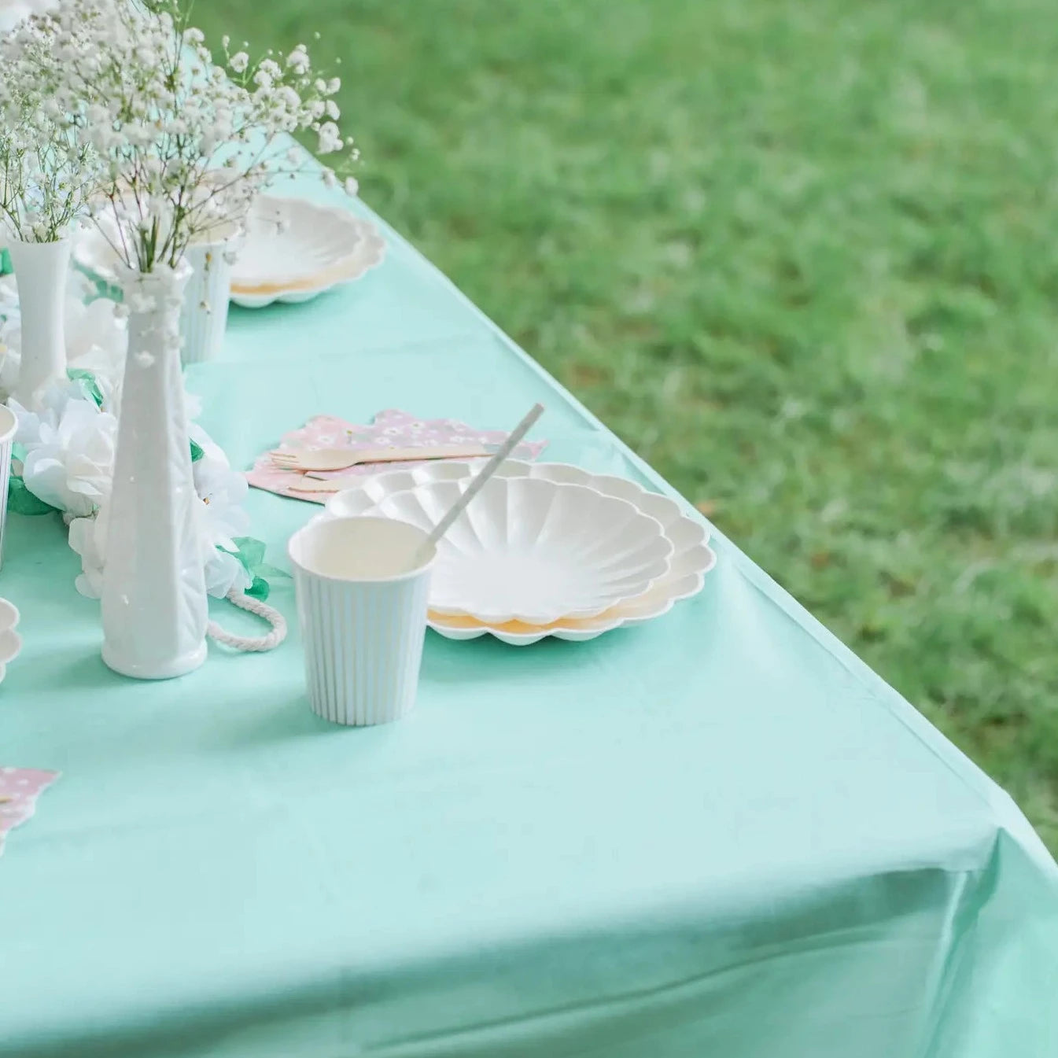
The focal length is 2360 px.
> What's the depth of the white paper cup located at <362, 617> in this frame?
about 118.7 centimetres
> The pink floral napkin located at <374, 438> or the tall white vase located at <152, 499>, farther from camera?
the pink floral napkin
